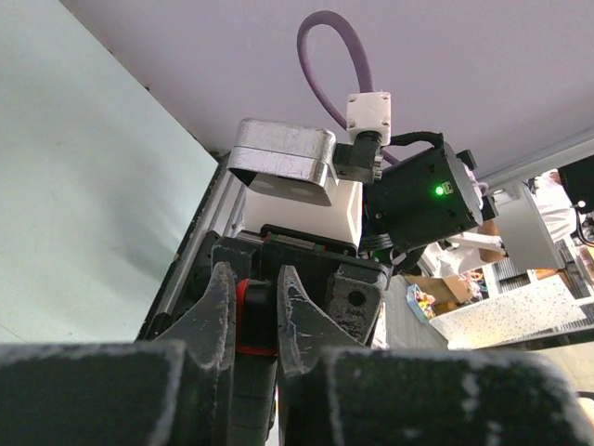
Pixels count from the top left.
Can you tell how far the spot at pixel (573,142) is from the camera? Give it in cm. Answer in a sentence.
Along the camera's viewing axis, the spot at pixel (573,142) is 68.7 cm out.
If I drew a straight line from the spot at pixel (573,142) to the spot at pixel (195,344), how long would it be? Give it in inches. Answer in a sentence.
Taking depth into account, the spot at pixel (573,142) and the spot at pixel (195,344) are 31.0 in apart.
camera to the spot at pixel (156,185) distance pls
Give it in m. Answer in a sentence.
The range from the camera to the spot at pixel (156,185) is 0.586 m.
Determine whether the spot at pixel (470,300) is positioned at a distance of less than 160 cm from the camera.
Nope.
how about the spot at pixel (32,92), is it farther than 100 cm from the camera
Nope.
